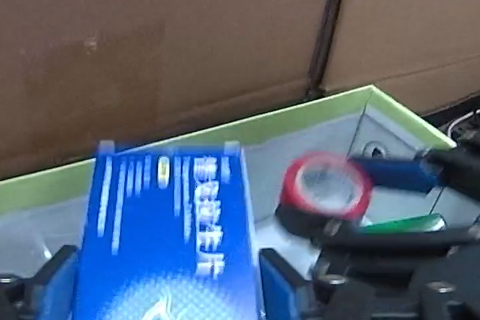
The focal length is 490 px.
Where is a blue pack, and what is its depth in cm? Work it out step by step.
Pixel: (166, 301)
Edges: (78, 276), (255, 265)
Size in the image = √((255 − 78)² + (276 − 265)²) = 177 px
Physical size ≈ 5.1 cm
Depth = focal length × physical size / size in the image = 490 × 5.1 / 177 = 14.1 cm
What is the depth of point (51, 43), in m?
0.19
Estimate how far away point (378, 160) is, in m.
0.23
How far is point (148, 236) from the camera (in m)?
0.15
